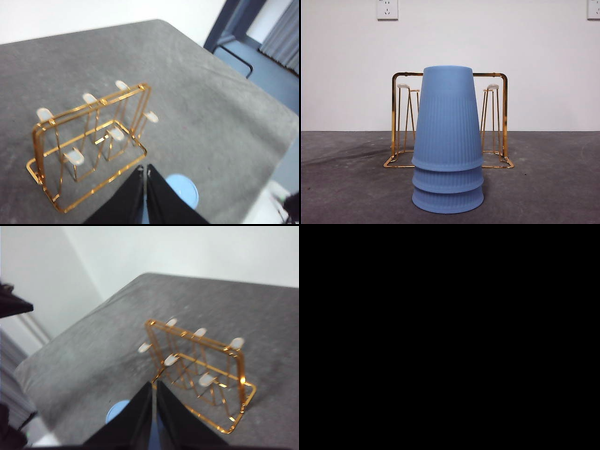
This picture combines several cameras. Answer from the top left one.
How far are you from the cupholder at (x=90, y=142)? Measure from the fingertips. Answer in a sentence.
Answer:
Distance from the claw tips to the cupholder at (x=90, y=142) is estimated at 424 mm.
